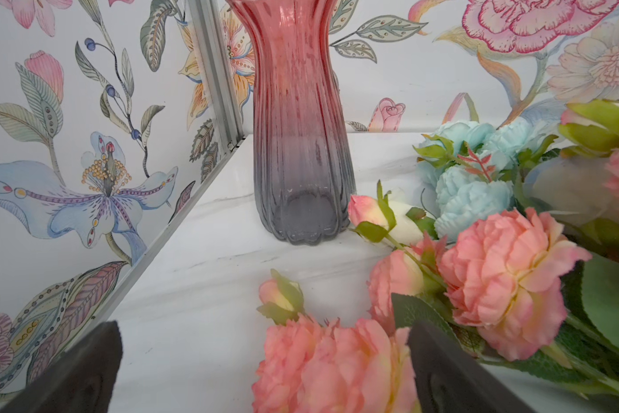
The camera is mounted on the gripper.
Q: In an image editor, if I drag the coral rose seen at [510, 257] horizontally until it overlaps the gripper, which direction, left or right, do I drag?
A: left
Q: Pulling the coral rose seen at [510, 257] toward the side edge of the photo it's farthest from: right or left?
A: left
